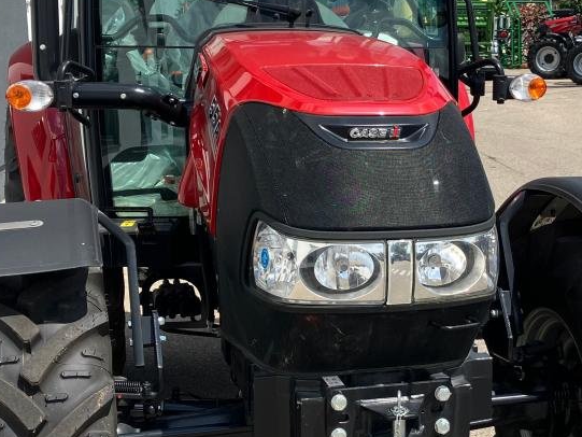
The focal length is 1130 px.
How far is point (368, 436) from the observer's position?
288 centimetres

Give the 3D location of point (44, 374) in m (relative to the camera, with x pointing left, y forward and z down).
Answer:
(0.60, 2.84, 0.38)

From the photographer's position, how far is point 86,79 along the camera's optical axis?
4.03m

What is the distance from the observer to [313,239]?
276 centimetres

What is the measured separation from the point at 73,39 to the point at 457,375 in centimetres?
201

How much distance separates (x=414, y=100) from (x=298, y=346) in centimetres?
72

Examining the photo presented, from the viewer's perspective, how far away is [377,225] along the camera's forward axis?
9.07ft

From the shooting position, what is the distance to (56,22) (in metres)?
4.06

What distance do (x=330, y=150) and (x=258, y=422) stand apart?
29.0 inches

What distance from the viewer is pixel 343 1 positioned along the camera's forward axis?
411 centimetres

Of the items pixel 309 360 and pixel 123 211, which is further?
pixel 123 211

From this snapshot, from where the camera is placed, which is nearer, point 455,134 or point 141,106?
point 455,134

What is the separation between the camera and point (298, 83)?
9.93ft

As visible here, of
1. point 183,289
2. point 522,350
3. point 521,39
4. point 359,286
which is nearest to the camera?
point 359,286

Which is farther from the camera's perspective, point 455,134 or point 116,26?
point 116,26

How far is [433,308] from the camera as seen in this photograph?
2837 millimetres

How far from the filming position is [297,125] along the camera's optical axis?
9.49 feet

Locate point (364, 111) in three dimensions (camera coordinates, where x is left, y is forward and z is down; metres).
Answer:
(-0.19, 2.91, -0.28)

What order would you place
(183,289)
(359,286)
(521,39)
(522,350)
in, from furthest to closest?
1. (521,39)
2. (183,289)
3. (522,350)
4. (359,286)

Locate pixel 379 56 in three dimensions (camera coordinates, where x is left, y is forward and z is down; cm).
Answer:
(-26, 334, -48)

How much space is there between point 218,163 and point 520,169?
10167mm

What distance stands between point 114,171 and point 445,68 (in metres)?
1.30

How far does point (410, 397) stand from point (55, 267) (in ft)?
3.11
